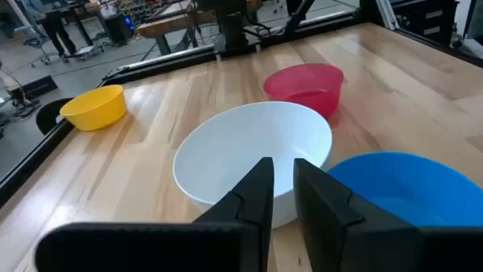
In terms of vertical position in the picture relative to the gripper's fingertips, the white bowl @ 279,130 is further up.
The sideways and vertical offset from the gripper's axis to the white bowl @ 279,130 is 1.1 centimeters to the right and 5.6 centimeters down.
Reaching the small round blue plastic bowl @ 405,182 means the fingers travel 11.9 centimeters to the right, 6.9 centimeters down and 10.7 centimeters forward.
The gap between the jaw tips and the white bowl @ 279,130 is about 21.2 centimeters.
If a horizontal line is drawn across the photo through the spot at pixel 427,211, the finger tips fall above it.
